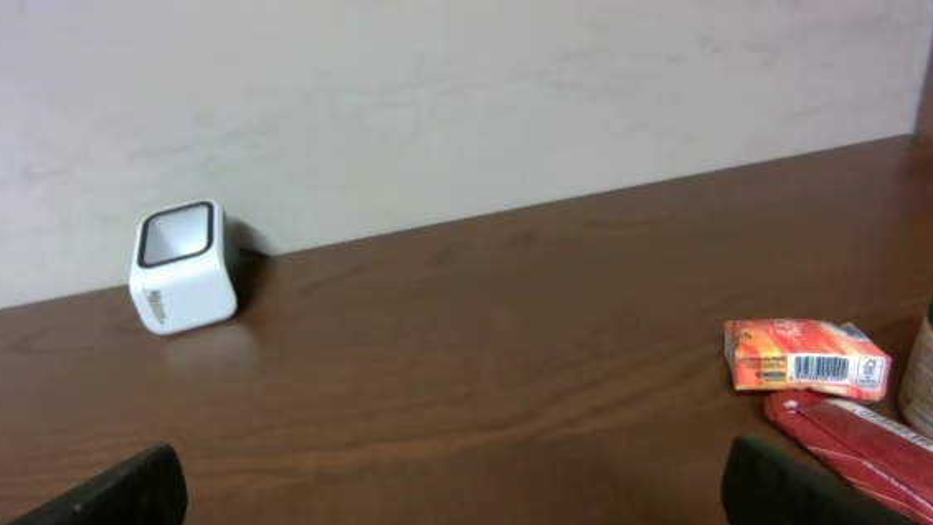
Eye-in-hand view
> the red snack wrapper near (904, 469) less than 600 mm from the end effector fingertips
Yes.
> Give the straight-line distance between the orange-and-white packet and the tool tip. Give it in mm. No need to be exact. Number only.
272
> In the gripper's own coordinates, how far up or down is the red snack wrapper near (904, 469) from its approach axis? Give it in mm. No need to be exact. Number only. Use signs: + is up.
-99
